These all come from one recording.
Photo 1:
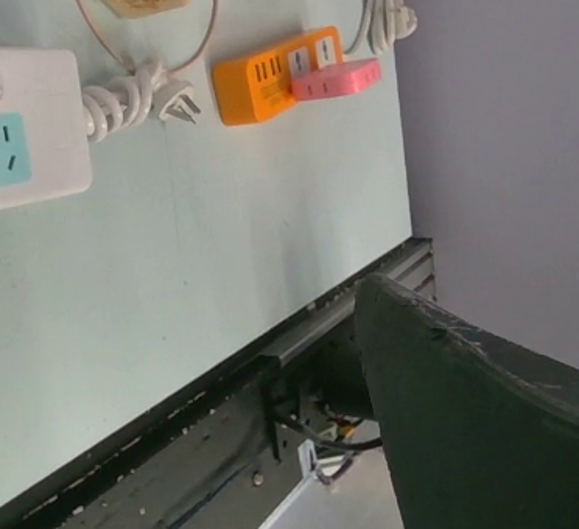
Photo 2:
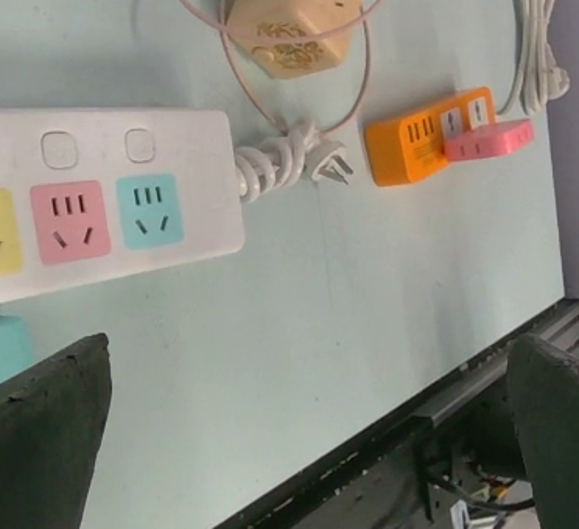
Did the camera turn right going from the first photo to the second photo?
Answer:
No.
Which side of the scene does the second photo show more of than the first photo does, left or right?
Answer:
Left.
